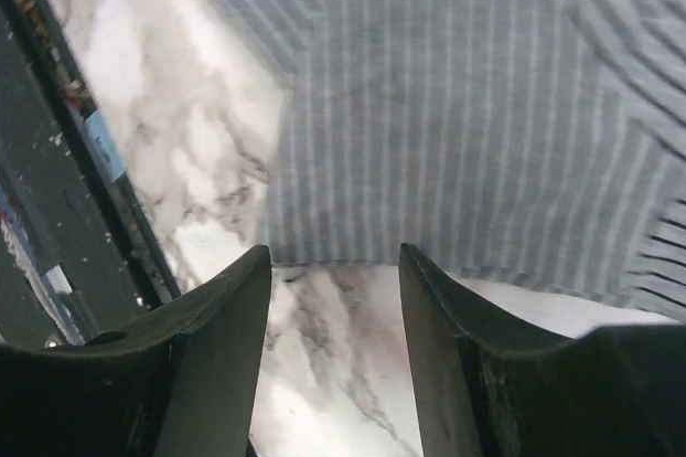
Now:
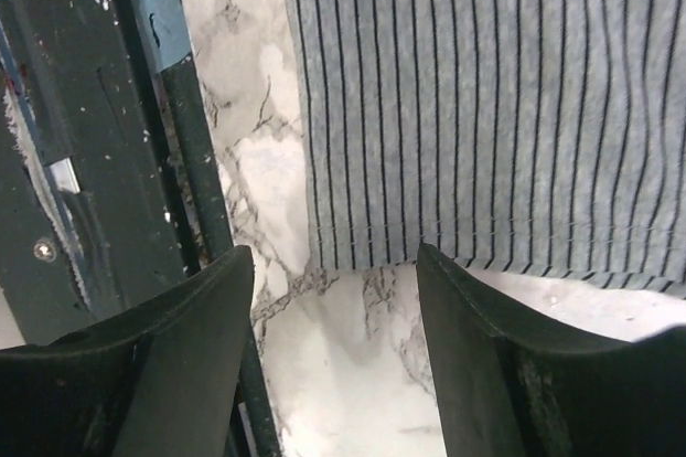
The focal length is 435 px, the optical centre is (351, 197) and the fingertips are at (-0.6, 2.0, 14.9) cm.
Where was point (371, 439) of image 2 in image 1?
out of view
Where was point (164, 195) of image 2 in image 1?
[134, 283]
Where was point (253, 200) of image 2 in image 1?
[197, 276]
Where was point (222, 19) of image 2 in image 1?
[138, 136]
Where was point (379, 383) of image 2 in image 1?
[340, 424]
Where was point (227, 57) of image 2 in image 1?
[149, 164]
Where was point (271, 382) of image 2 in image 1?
[255, 437]
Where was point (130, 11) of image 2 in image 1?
[80, 140]
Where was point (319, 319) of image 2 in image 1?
[275, 372]
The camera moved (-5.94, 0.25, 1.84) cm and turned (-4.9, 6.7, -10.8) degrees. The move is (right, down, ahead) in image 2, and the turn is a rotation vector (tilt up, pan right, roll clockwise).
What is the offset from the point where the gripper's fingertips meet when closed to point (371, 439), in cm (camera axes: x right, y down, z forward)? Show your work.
Same point in image 1: out of view, so can't triangulate
Estimated depth ≈ 20.2 cm
Right of the camera ≈ 0.9 cm
Down from the camera ≈ 11.4 cm
From the fingertips = (right, down, depth) − fingertips = (0.9, 11.4, 20.2) − (-0.6, 2.0, 14.9) = (1.5, 9.4, 5.3) cm
Between the fingers? no
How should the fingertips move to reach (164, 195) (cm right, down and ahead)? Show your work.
Same point in image 1: (134, 283)
Lens distortion: small
Without the rotation = (134, 283) rotated by (4.9, -6.7, 10.8) degrees = (59, 200)
Parallax in x = 59 − 164 = -105 px
Pixels from centre = 59 − 351 = -292 px
Depth = (focal length × move right − pixels from centre × move ahead) ÷ parallax = (435 × (-5.94) − (-292) × 1.84) ÷ (-105) = (-2583.9 − (-537.28)) ÷ (-105) = -2046.62 ÷ (-105) = 19.5 cm
Right of the camera = (x − centre x) × depth ÷ focal length = (164 − 351) × 19.5 ÷ 435 = -8.4 cm
Down from the camera = (y − centre y) × depth ÷ focal length = (195 − 197) × 19.5 ÷ 435 = -0.1 cm
From the fingertips = (right, down, depth) − fingertips = (-8.4, -0.1, 19.5) − (-0.6, 2.0, 14.9) = (-7.8, -2.1, 4.6) cm
Between the fingers? no
